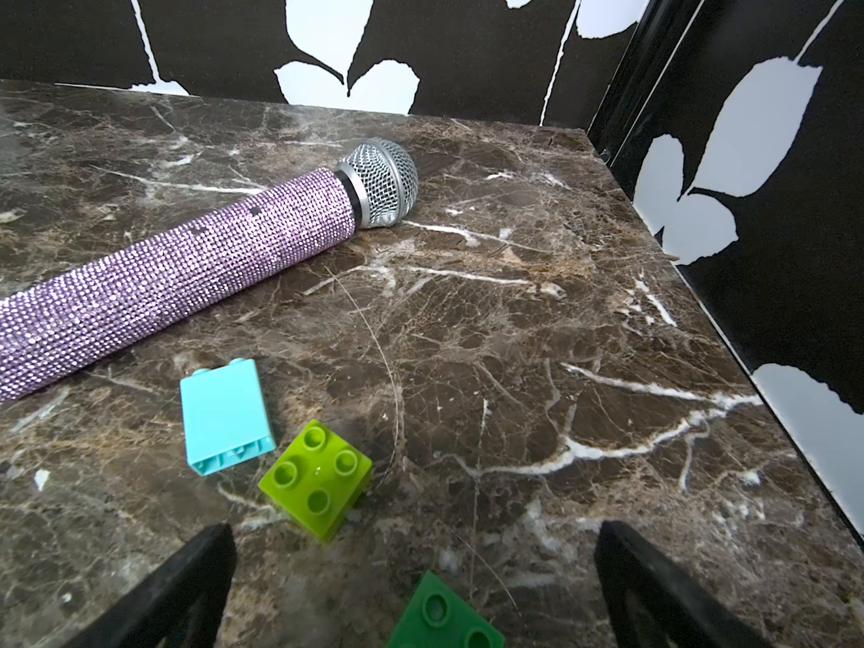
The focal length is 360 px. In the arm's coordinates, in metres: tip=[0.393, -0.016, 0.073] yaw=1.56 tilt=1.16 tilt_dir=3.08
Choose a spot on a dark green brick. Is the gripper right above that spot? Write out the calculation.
Dark green brick: pixel (443, 618)
Where the gripper would land: (391, 579)
Error right in the image ≈ 0.016 m
Error up in the image ≈ -0.013 m
Image right, in the arm's axes = (cos(yaw), sin(yaw)) = (cos(1.56), sin(1.56)) = (0.011, 1.000)
Image up, in the arm's axes = (-sin(yaw), cos(yaw)) = (-1.000, 0.011)
Move = error right × image right + error up × image up = 0.016 × (0.011, 1.000) + (-0.013) × (-1.000, 0.011) = (0.013, 0.016) m
New position = tip + move = (0.393, -0.016) + (0.013, 0.016) = (0.406, 0.000) m
Length of the move = √(0.013² + 0.016²) = 0.021 m
Lined up (within 0.02 m)? 0.021 ≥ 0.02, so no
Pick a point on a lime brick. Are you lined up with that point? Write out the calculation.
Lime brick: pixel (316, 480)
Where the gripper would land: (391, 579)
Error right in the image ≈ -0.032 m
Error up in the image ≈ 0.028 m
Image right, in the arm's axes = (cos(yaw), sin(yaw)) = (cos(1.56), sin(1.56)) = (0.011, 1.000)
Image up, in the arm's axes = (-sin(yaw), cos(yaw)) = (-1.000, 0.011)
Move = error right × image right + error up × image up = -0.032 × (0.011, 1.000) + 0.028 × (-1.000, 0.011) = (-0.028, -0.032) m
New position = tip + move = (0.393, -0.016) + (-0.028, -0.032) = (0.365, -0.048) m
Length of the move = √((-0.028)² + (-0.032)²) = 0.043 m
Lined up (within 0.02 m)? 0.043 ≥ 0.02, so no
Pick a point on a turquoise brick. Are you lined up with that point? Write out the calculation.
Turquoise brick: pixel (227, 420)
Where the gripper would land: (391, 579)
Error right in the image ≈ -0.074 m
Error up in the image ≈ 0.050 m
Image right, in the arm's axes = (cos(yaw), sin(yaw)) = (cos(1.56), sin(1.56)) = (0.011, 1.000)
Image up, in the arm's axes = (-sin(yaw), cos(yaw)) = (-1.000, 0.011)
Move = error right × image right + error up × image up = -0.074 × (0.011, 1.000) + 0.050 × (-1.000, 0.011) = (-0.051, -0.073) m
New position = tip + move = (0.393, -0.016) + (-0.051, -0.073) = (0.342, -0.089) m
Length of the move = √((-0.051)² + (-0.073)²) = 0.089 m
Lined up (within 0.02 m)? 0.089 ≥ 0.02, so no
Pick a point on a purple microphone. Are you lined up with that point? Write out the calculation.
Purple microphone: pixel (148, 291)
Where the gripper would land: (391, 579)
Error right in the image ≈ -0.120 m
Error up in the image ≈ 0.098 m
Image right, in the arm's axes = (cos(yaw), sin(yaw)) = (cos(1.56), sin(1.56)) = (0.011, 1.000)
Image up, in the arm's axes = (-sin(yaw), cos(yaw)) = (-1.000, 0.011)
Move = error right × image right + error up × image up = -0.120 × (0.011, 1.000) + 0.098 × (-1.000, 0.011) = (-0.099, -0.119) m
New position = tip + move = (0.393, -0.016) + (-0.099, -0.119) = (0.294, -0.135) m
Length of the move = √((-0.099)² + (-0.119)²) = 0.155 m
Lined up (within 0.02 m)? 0.155 ≥ 0.02, so no
